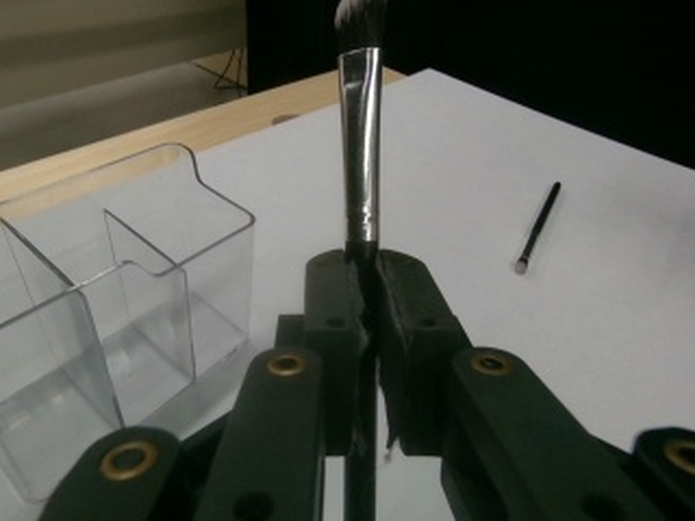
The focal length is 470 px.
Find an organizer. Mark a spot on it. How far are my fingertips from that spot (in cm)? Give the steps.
Where the fingertips would meet: pixel (361, 287), depth ≈ 11.2 cm
Organizer: pixel (66, 298), depth ≈ 14.8 cm
Ahead = object depth - fingertip depth = 14.8 - 11.2 = 3.6 cm
Right of the fingertips ≈ -9.0 cm
Down from the fingertips ≈ 0.6 cm
Straight-line distance = √(ahead² + right² + down²) = √(3.6² + (-9.0)² + 0.6²) = 9.7 cm
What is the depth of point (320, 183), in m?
0.40
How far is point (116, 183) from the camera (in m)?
0.21
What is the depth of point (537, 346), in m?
0.29
